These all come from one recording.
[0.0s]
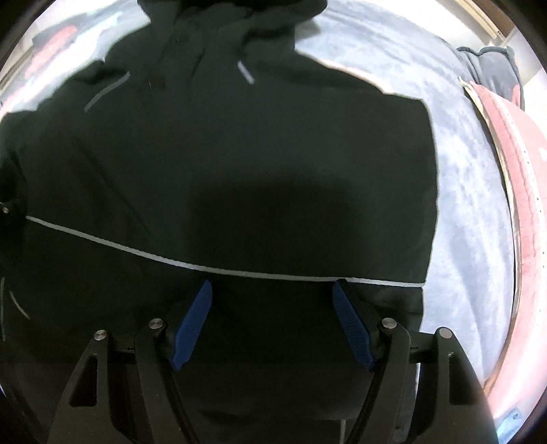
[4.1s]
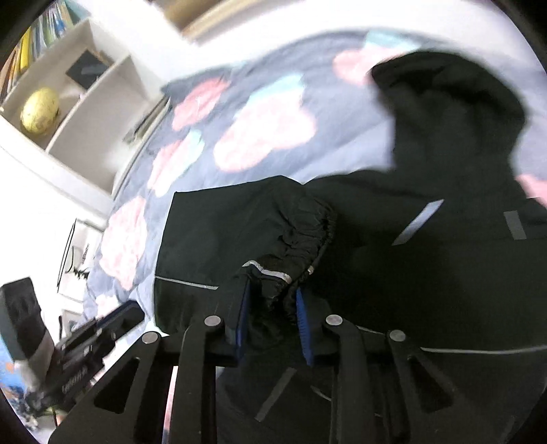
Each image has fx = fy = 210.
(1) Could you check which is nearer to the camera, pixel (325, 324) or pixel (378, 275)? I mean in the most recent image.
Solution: pixel (325, 324)
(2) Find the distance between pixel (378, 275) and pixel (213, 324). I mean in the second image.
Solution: 15cm
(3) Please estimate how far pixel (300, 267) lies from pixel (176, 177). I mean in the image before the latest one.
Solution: 10cm
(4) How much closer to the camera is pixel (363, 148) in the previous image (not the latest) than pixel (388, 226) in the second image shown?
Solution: 5cm
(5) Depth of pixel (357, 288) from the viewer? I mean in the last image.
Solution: 17cm
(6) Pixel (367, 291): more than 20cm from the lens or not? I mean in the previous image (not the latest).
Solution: no
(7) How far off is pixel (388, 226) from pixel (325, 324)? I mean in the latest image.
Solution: 14cm
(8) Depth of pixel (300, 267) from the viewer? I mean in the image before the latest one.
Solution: 13cm
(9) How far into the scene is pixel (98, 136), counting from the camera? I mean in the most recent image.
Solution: 75cm
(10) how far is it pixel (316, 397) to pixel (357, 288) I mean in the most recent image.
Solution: 12cm
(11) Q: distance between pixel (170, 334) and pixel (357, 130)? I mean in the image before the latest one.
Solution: 17cm
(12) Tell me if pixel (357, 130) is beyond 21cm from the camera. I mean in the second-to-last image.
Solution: no
